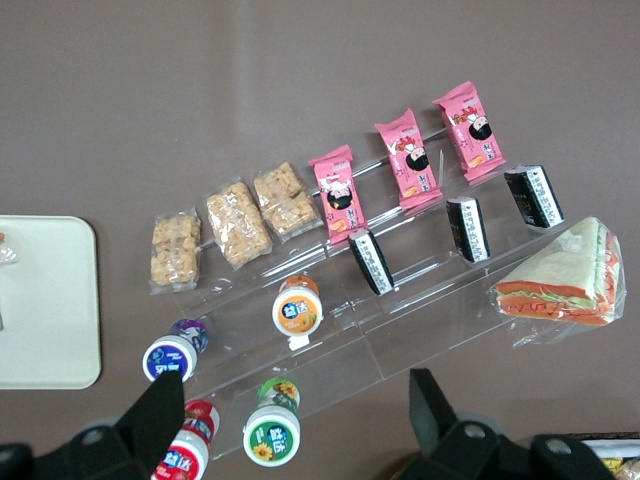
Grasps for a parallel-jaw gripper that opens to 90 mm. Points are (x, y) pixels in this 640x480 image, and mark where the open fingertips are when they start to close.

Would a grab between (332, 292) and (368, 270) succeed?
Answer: No

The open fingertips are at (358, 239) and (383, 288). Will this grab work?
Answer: No

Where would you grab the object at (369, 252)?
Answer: [[350, 268], [388, 249]]

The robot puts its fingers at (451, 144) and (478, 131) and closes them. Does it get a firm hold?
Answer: No

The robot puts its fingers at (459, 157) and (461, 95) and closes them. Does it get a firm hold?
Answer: No

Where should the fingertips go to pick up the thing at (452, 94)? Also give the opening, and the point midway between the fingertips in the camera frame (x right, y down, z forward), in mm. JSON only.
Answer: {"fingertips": [[437, 152], [491, 123]], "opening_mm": 87, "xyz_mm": [197, -144, 538]}

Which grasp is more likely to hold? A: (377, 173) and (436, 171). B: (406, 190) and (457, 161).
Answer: A

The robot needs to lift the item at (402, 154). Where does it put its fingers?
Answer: [[378, 177], [429, 148]]

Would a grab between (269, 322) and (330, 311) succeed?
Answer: Yes

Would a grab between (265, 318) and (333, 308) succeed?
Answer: Yes

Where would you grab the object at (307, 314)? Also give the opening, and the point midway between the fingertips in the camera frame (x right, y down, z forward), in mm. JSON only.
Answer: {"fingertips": [[267, 301], [329, 308]], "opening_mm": 74, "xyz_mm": [-30, 75, 451]}

